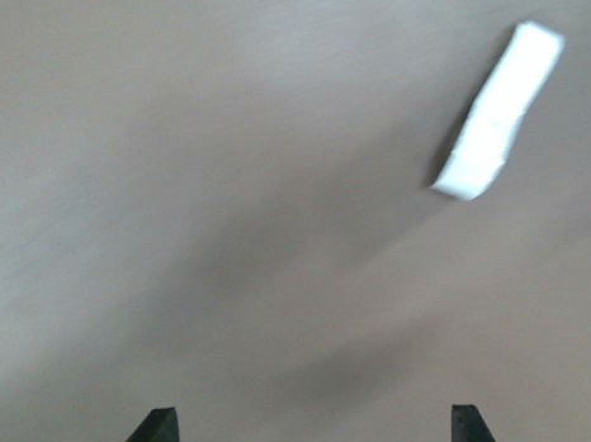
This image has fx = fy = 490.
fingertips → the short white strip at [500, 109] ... 13.7 cm.
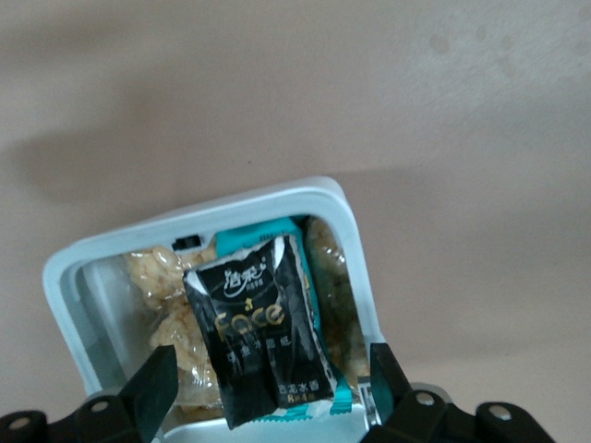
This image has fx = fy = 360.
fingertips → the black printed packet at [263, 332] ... 1.7 cm.
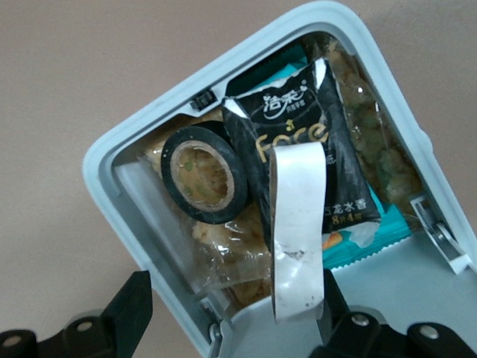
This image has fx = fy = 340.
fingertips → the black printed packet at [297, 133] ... 7.8 cm.
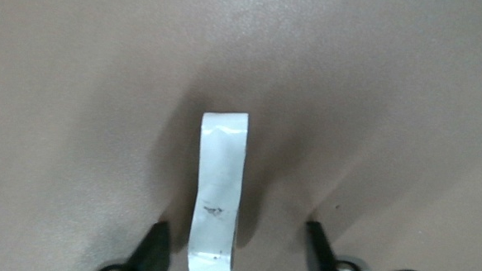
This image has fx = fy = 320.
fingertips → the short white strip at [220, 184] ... 4.6 cm.
